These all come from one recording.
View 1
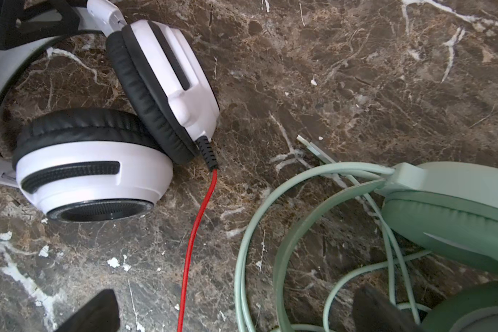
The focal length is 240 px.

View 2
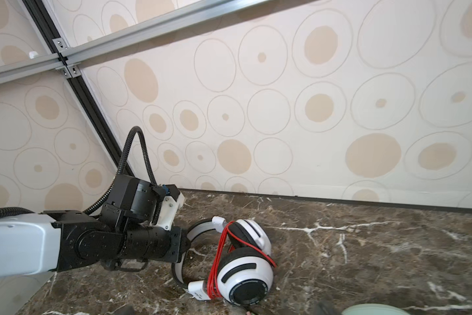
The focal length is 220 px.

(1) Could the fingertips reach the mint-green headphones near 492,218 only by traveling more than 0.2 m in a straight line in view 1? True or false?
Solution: false
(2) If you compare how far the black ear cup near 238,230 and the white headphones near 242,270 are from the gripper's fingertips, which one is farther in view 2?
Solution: the black ear cup
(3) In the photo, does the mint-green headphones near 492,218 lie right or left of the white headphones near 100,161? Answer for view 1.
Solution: right
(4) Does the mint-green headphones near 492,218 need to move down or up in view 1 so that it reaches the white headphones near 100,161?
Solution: up
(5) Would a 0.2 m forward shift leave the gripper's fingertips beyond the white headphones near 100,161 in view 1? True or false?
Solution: true
